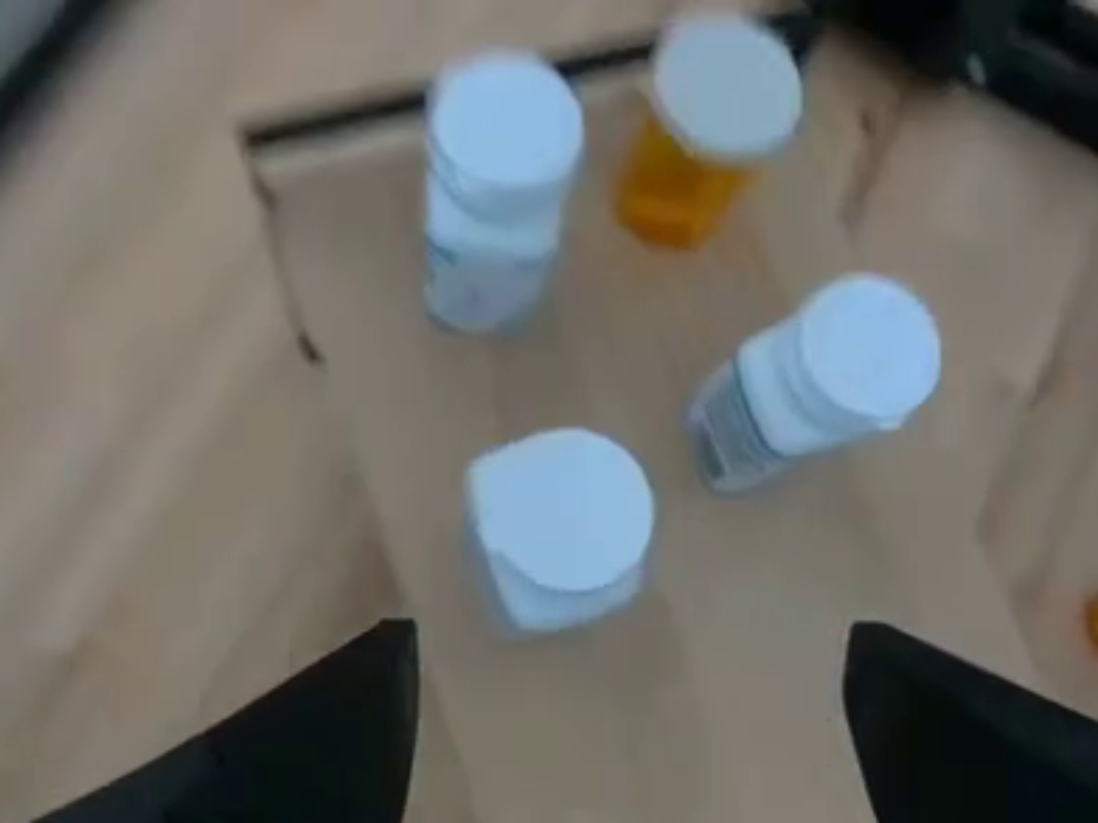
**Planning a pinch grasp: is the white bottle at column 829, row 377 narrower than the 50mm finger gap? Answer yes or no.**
Yes.

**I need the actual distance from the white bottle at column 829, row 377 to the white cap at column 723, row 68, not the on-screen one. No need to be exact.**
105mm.

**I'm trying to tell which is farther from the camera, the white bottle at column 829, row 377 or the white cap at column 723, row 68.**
The white cap.

